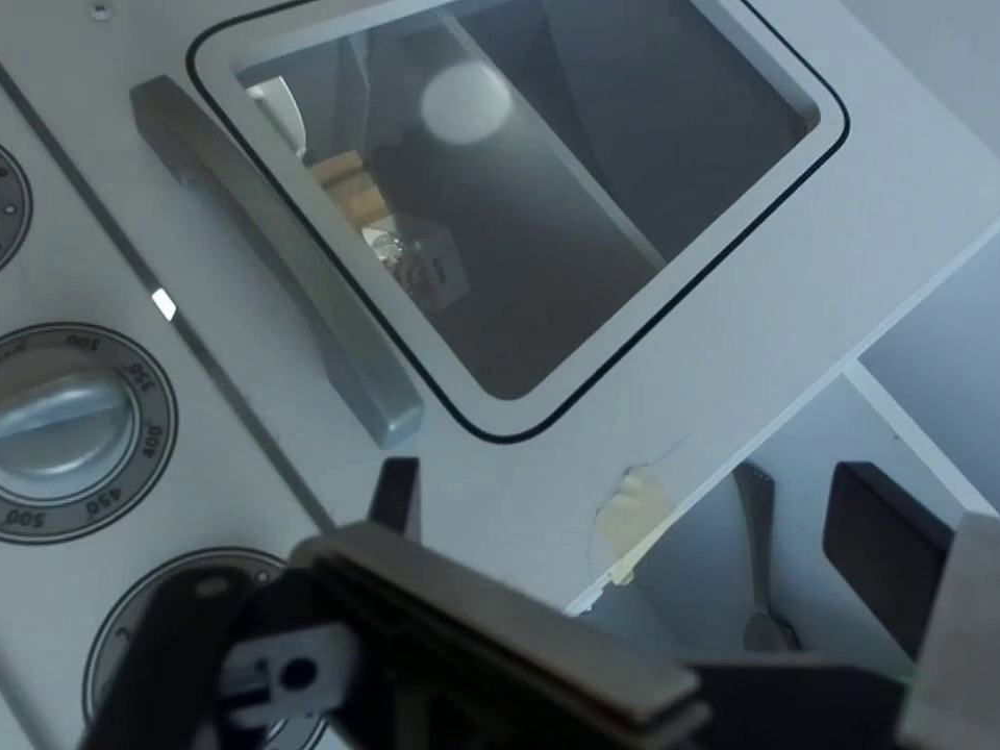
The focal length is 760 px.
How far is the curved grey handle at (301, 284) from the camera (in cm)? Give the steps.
Real size ≈ 12.5 cm
Opposite edges: (147, 81), (414, 431)
Apparent size = √((414 - 147)² + (431 - 81)²) = 440 px
Depth = focal length × real size / apparent size = 760 × 12.5 / 440 = 21.6 cm
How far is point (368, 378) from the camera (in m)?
0.194
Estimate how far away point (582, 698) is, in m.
0.075
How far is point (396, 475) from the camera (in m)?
0.136
